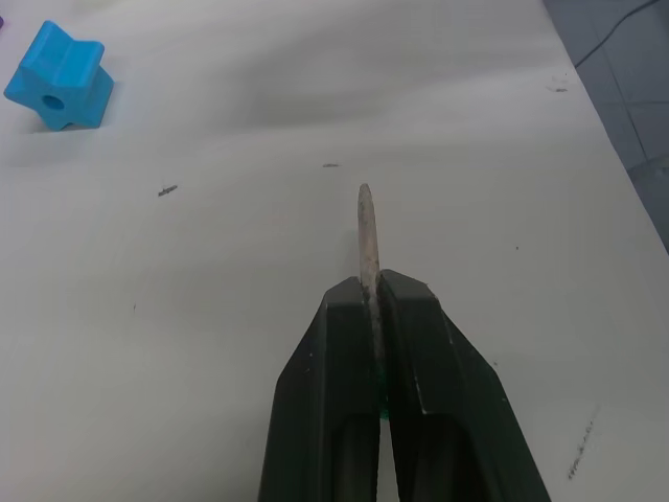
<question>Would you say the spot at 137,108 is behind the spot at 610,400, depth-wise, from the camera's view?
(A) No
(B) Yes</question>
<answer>B</answer>
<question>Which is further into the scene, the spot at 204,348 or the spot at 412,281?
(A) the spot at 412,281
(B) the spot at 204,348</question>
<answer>B</answer>
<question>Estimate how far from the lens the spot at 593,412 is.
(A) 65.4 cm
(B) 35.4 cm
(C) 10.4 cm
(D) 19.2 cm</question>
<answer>C</answer>
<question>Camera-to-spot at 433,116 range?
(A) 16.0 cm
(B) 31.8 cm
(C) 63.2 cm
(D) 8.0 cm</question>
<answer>A</answer>
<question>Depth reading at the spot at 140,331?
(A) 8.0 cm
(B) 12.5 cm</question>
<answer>B</answer>
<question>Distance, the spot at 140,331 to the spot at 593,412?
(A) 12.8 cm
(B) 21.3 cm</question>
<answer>A</answer>
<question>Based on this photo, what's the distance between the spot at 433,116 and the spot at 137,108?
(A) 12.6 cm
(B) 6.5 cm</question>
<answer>A</answer>
